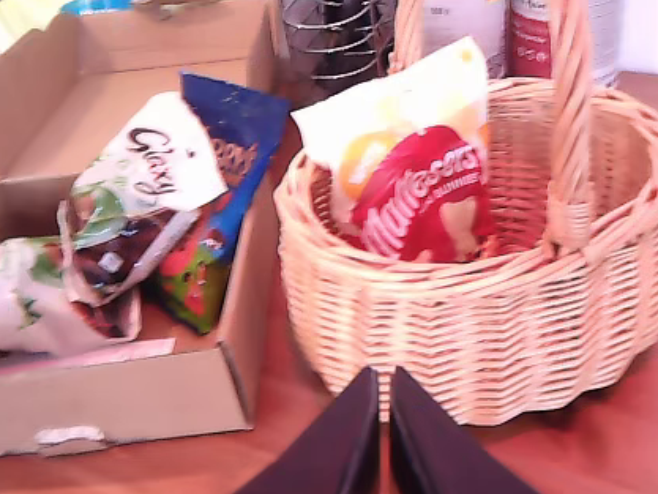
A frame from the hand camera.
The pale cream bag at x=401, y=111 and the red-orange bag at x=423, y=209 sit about 0.052 meters from each other.
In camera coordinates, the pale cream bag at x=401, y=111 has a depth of 0.365 meters.
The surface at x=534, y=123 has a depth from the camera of 0.430 meters.
